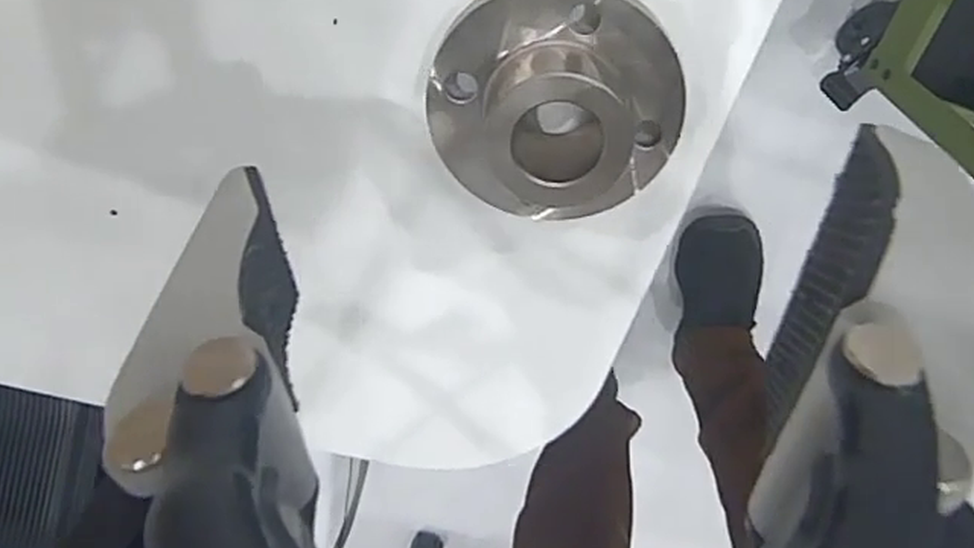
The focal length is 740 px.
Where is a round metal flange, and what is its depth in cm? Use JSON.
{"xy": [557, 87], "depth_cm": 14.0}
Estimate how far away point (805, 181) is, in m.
0.88
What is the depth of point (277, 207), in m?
0.18
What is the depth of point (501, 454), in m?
0.22
